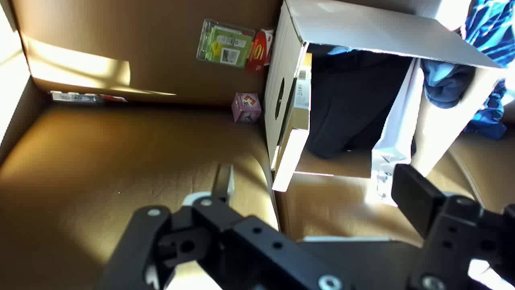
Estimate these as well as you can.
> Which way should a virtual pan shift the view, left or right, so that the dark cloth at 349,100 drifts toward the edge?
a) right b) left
b
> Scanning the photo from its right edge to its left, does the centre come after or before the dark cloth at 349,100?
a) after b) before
a
